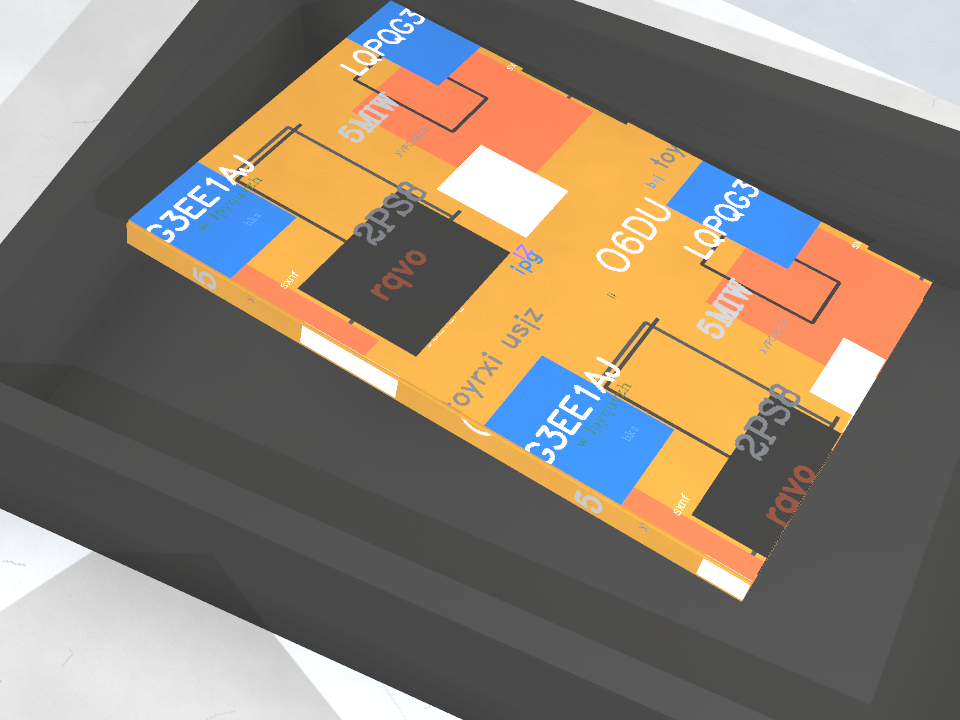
Operator: Where along the depth axis is the book at pixel (546, 286), counting from the camera? Tell me briefly.
Robot: Roughly 21.8 inches from the viewpoint.
Operator: Tell me how far it is between the book at pixel (546, 286) and the spot at pixel (59, 364). Answer in a sentence.
Robot: It's about 7.6 inches.
Operator: How far does the camera sit from the spot at pixel (551, 326)? Tell me briefly.
Robot: About 21.3 inches from the camera.
